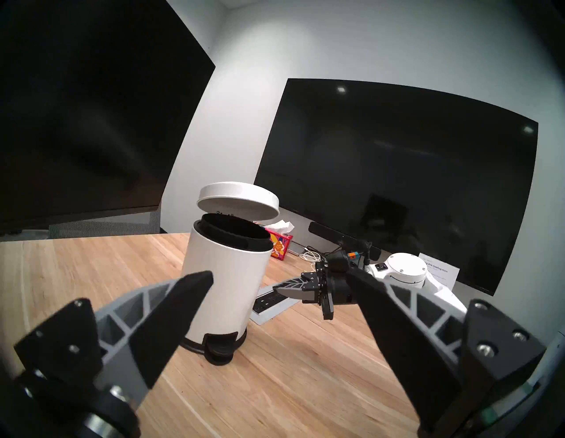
depth to pixel (x=373, y=236) - 121.2 cm
depth to pixel (x=156, y=135) - 36.7 cm
depth to pixel (x=394, y=251) - 115.2 cm
depth to pixel (x=375, y=310) - 8.4 cm
depth to pixel (x=441, y=154) - 102.9 cm
depth to pixel (x=402, y=62) - 124.9 cm
